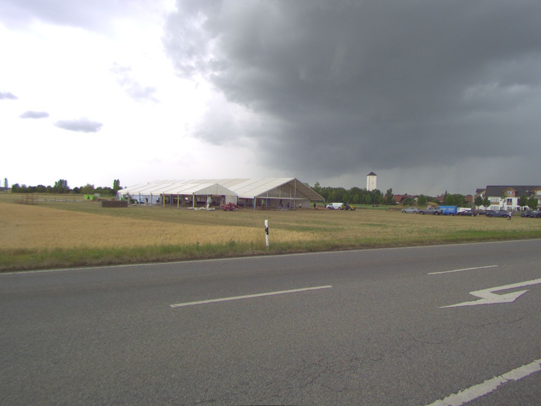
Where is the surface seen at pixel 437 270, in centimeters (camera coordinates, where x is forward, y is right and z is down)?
(797, 400, 154)

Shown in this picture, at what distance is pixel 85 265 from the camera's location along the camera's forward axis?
7.77 m

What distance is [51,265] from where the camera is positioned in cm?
762

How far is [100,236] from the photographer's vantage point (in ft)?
44.9

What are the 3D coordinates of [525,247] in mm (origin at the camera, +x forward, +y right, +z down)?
(13380, 10269, 1697)

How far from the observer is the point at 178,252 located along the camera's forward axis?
9337 millimetres

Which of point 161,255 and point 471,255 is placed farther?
point 471,255

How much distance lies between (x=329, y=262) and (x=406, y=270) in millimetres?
1931

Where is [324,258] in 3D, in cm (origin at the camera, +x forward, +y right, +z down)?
(935, 153, 149)

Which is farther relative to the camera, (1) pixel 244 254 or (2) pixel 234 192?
(2) pixel 234 192

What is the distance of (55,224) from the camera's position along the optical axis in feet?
62.2

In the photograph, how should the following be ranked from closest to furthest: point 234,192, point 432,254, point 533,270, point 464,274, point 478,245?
1. point 464,274
2. point 533,270
3. point 432,254
4. point 478,245
5. point 234,192

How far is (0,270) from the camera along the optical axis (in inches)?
272

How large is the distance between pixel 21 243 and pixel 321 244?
9.88 m

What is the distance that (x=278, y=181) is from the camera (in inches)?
3134

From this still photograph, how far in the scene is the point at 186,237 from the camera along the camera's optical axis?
48.8ft

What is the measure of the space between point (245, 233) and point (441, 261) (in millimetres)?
9595

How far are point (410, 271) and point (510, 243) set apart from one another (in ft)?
32.2

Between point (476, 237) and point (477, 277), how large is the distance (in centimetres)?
1119

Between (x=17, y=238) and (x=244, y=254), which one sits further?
(x=17, y=238)

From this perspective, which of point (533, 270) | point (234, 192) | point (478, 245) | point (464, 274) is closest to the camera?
point (464, 274)

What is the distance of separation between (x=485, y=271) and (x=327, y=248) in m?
4.80

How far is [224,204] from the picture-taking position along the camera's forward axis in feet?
211
